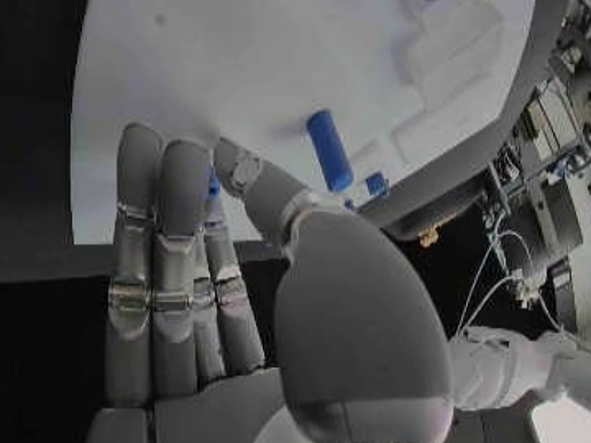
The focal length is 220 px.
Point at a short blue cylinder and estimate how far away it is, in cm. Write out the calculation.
Position in the image: (325, 138)
Opposite edges: (317, 111), (343, 189)
Size in the image = √((343 - 317)² + (189 - 111)²) = 82 px
Real size ≈ 4.3 cm
Depth = focal length · real size / size in the image = 220 · 4.3 / 82 = 11.5 cm
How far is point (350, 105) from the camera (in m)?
0.137
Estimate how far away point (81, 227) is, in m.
0.146
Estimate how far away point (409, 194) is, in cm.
42.7
